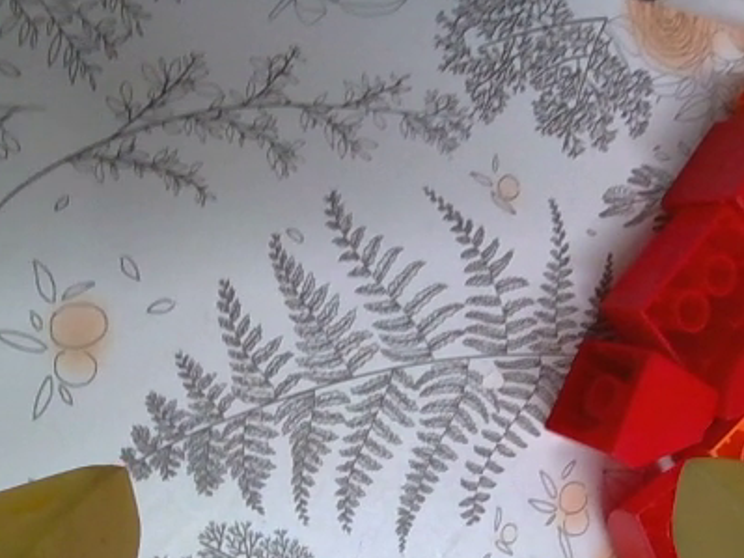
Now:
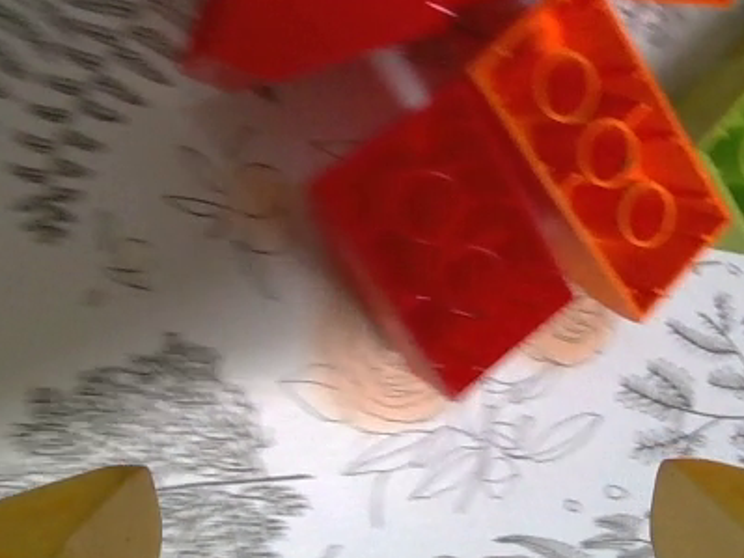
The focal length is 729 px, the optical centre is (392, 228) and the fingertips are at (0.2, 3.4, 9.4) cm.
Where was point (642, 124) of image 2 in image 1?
out of view
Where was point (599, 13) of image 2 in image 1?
out of view
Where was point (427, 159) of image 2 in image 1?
[671, 488]
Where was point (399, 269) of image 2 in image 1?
[666, 553]
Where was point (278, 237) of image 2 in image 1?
[579, 525]
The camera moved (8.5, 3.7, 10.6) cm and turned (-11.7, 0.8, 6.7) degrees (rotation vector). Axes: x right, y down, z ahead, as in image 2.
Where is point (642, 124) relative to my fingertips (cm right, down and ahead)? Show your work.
Match in image 1: out of view, so can't triangulate
Depth ≈ 14.3 cm
Right of the camera = (x - centre x) * depth / focal length = (642 - 392) * 14.3 / 729 = 4.9 cm
Down from the camera = (y - centre y) * depth / focal length = (124 - 228) * 14.3 / 729 = -2.0 cm
From the fingertips = (right, down, depth) - fingertips = (4.9, -2.0, 14.3) - (0.2, 3.4, 9.4) = (4.7, -5.4, 4.9) cm
Would closing now pinch that exact spot? no
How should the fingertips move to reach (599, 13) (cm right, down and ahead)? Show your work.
Match in image 1: out of view, so can't triangulate
Depth ≈ 13.3 cm
Right of the camera = (x - centre x) * depth / focal length = (599 - 392) * 13.3 / 729 = 3.8 cm
Down from the camera = (y - centre y) * depth / focal length = (13 - 228) * 13.3 / 729 = -3.9 cm
From the fingertips = (right, down, depth) - fingertips = (3.8, -3.9, 13.3) - (0.2, 3.4, 9.4) = (3.6, -7.3, 3.9) cm
Would closing now pinch that exact spot? no
